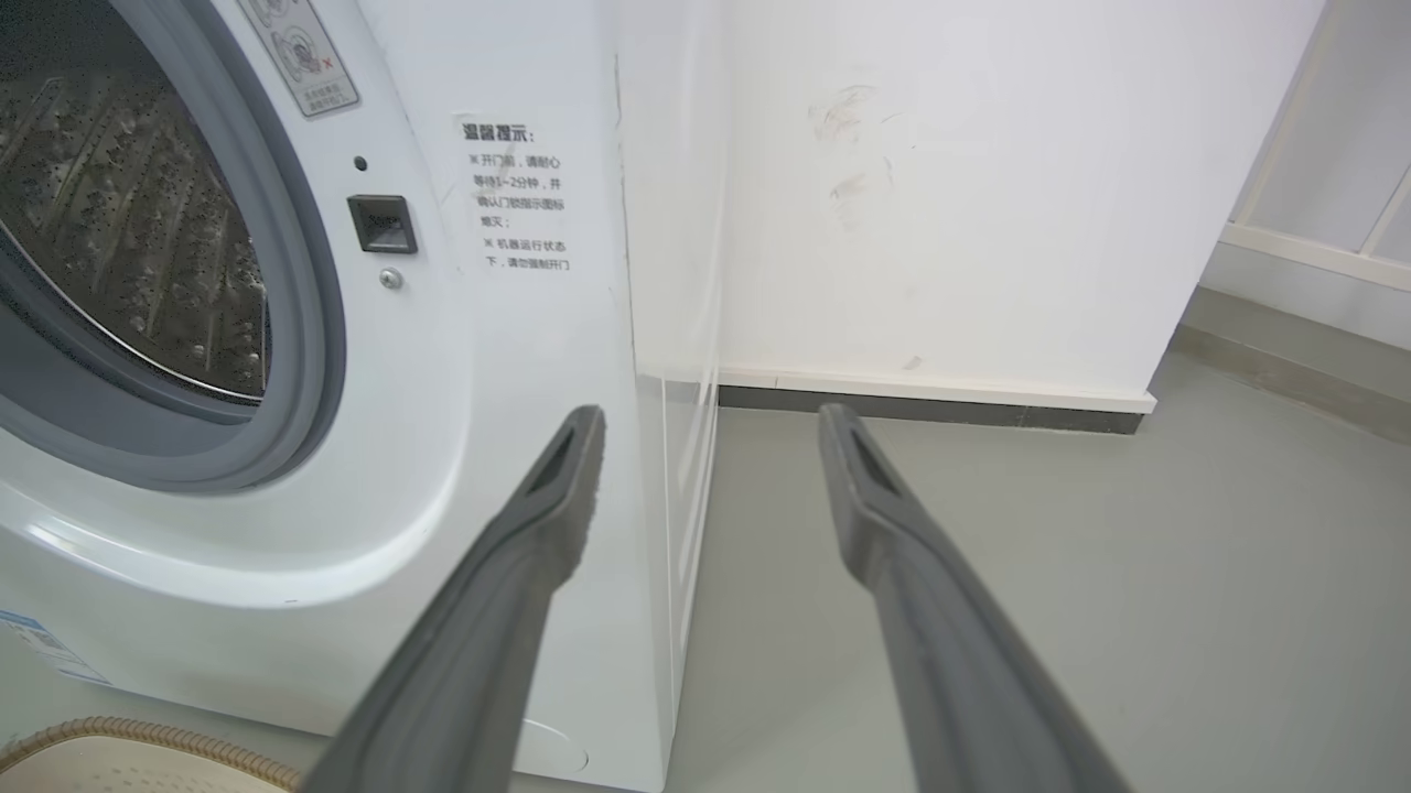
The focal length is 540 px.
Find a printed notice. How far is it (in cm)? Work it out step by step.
Location: (512, 166)
Edge pixels: (508, 118), (524, 270)
Size in pixels = sqrt((524 - 508)^2 + (270 - 118)^2) = 153 px
True size: about 4.8 cm
Depth = focal length * true size / size in pixels = 540 * 4.8 / 153 = 16.9 cm
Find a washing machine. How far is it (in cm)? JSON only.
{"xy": [365, 202], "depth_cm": 20.5}
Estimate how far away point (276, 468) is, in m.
0.294
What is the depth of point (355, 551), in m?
0.325
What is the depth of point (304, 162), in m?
0.200
